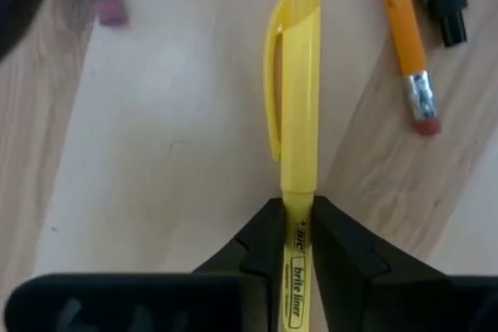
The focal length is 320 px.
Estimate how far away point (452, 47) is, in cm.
8.2
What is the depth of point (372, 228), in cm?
9.8
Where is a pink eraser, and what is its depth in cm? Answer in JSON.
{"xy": [428, 127], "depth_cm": 8.8}
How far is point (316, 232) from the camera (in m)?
0.09
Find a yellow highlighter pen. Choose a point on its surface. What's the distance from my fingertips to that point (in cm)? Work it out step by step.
Where the fingertips would meet: at (299, 215), depth ≈ 11.0 cm
Yellow highlighter pen: at (295, 107), depth ≈ 8.1 cm
Ahead = object depth − fingertip depth = 8.1 − 11.0 = -2.9 cm
Right of the fingertips ≈ -0.4 cm
Down from the fingertips ≈ -3.2 cm
Distance = √(ahead² + right² + down²) = √((-2.9)² + (-0.4)² + (-3.2)²) = 4.3 cm
